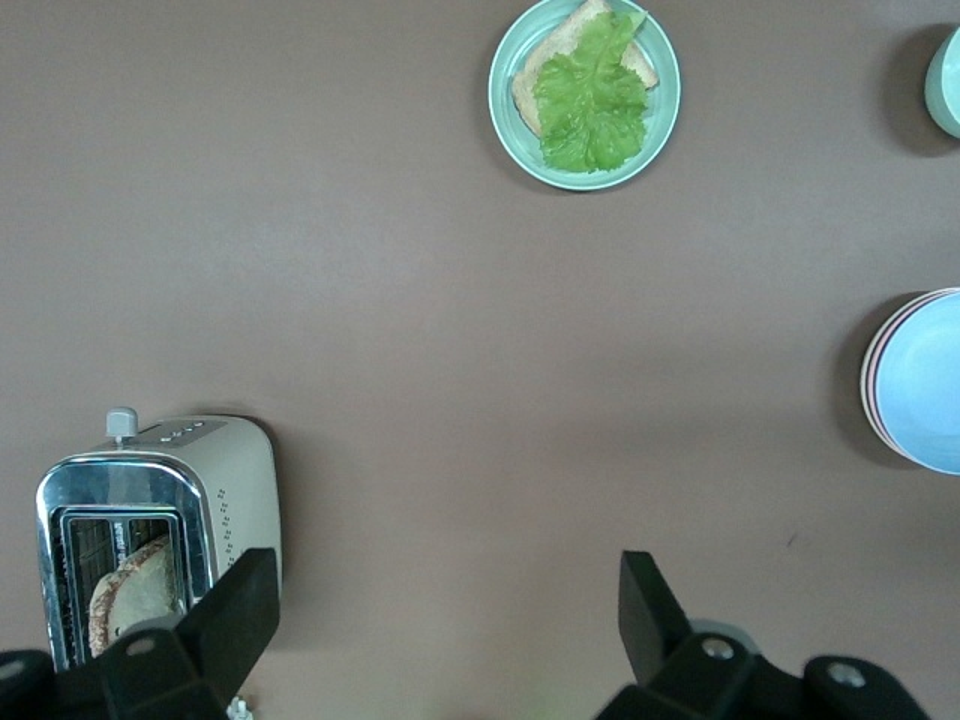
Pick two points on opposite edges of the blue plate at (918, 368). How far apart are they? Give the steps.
Actual size: about 16.3 cm
Edge pixels: (917, 309), (917, 461)
Size in pixels = 461 - 309 = 152 px
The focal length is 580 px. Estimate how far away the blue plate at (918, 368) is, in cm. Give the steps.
Distance = focal length * actual size / size in pixels = 580 * 16.3 / 152 = 62.2 cm
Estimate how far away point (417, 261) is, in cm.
63.7
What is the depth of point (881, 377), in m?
0.628
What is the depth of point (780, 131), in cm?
62.2
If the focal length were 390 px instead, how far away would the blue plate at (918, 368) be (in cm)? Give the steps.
Distance = focal length * actual size / size in pixels = 390 * 16.3 / 152 = 41.8 cm
